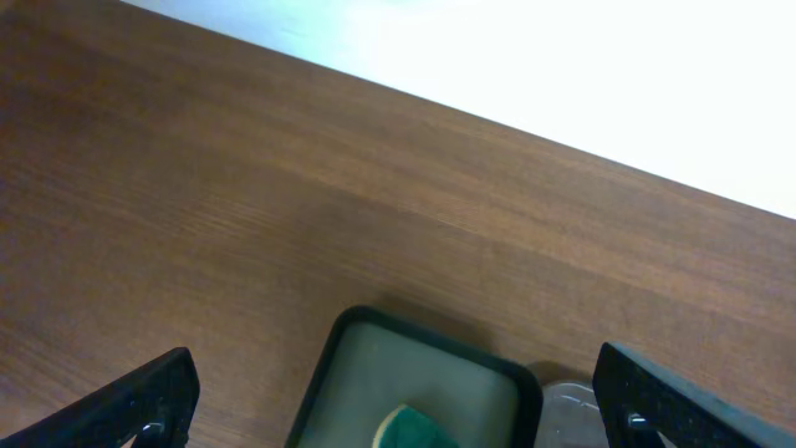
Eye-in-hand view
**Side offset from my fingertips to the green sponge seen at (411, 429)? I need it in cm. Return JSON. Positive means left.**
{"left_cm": -1.0}

